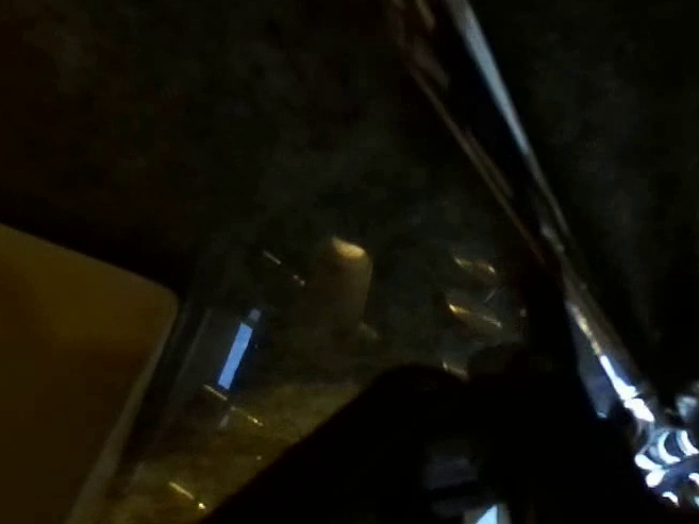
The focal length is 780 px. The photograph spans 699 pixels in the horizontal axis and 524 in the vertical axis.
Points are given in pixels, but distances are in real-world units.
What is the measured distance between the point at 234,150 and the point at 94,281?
0.04m

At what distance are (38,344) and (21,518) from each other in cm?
3.3

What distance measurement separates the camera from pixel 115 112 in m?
0.16

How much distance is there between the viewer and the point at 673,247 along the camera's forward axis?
0.16 meters

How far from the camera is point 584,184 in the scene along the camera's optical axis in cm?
15.1

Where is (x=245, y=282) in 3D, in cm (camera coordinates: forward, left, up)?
(17.5, 2.2, -0.4)

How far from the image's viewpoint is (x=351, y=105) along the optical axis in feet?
0.49

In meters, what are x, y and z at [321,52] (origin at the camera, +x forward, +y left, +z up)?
(0.144, 0.005, 0.038)

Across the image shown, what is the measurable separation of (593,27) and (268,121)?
0.207ft

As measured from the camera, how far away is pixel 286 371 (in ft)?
0.62

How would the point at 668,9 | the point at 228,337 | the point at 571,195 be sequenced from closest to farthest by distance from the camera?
the point at 668,9 → the point at 571,195 → the point at 228,337

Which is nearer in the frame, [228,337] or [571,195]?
[571,195]

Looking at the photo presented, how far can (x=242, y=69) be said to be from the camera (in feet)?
0.48

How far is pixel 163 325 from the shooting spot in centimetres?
16.1

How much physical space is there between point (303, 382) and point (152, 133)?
0.07 meters

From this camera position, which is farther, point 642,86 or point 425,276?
point 425,276

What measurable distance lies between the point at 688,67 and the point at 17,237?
0.433ft

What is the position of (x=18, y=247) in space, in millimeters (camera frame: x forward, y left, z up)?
(161, 63, 3)

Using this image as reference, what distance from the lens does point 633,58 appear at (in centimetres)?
13.6

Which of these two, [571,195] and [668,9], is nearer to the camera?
[668,9]

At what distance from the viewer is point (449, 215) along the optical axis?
0.16m

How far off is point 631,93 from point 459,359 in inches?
2.90

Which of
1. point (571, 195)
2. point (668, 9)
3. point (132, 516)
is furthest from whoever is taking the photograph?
point (132, 516)
